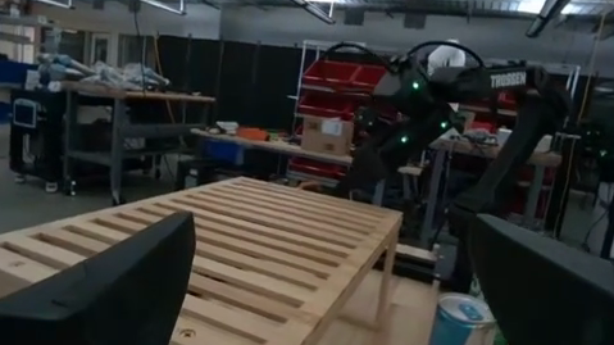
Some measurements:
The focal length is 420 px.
The estimated depth of point column 127, row 7 from the camera is 501 cm.
The camera depth at point column 406, row 104 is 60 cm.
Point column 222, row 230 lies at a distance from point column 127, row 7 of about 549 cm.
Point column 151, row 94 and point column 185, row 85 sit about 84 cm from each other.
